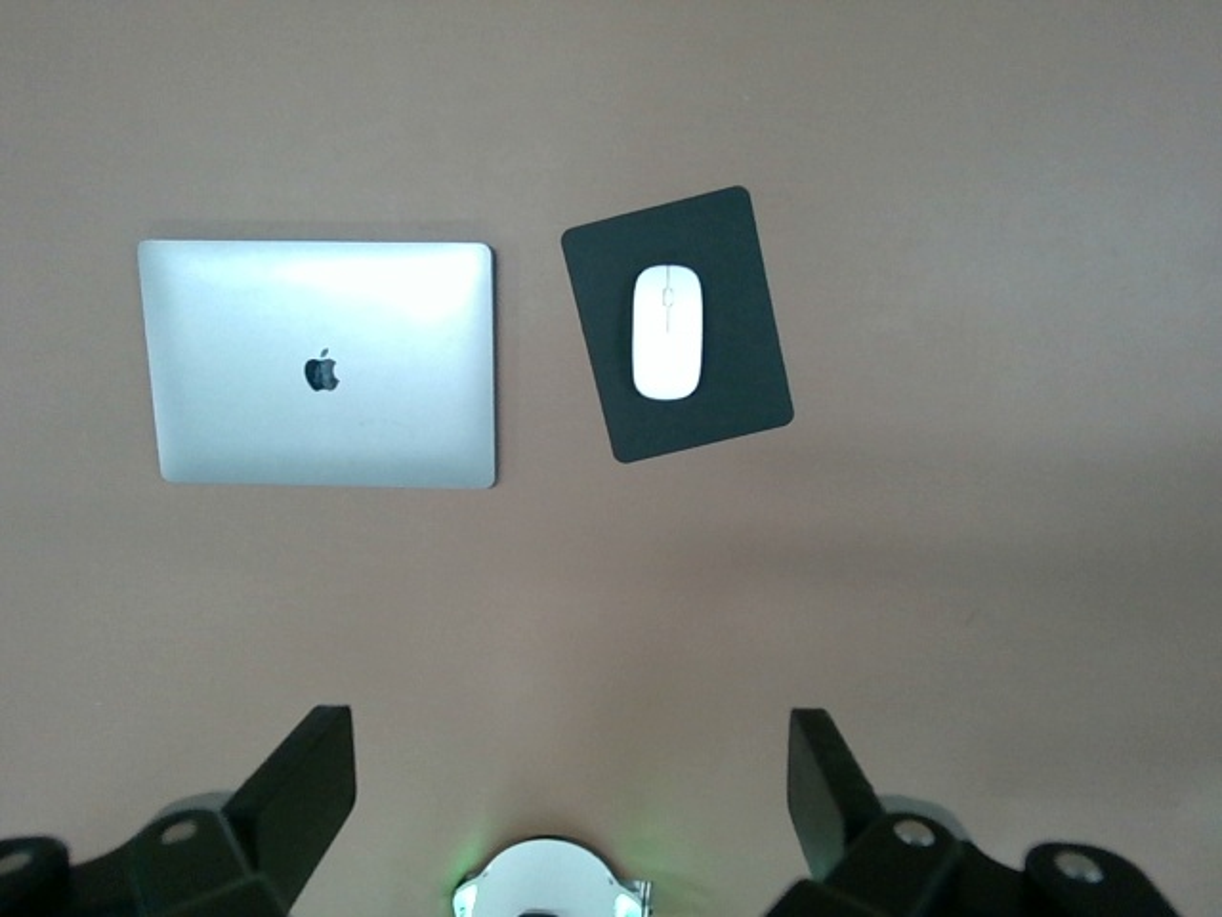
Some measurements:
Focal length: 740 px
Estimate where the white mouse is relative to the camera in 3D, returning x, y, z in centimeters with axes x right, y down, z forward. (4.3, -13.8, 61.7)
Compute the position of the silver laptop relative to the camera in centimeters. Axis convention: x right, y down, z forward. (-26.5, -9.1, 64.2)
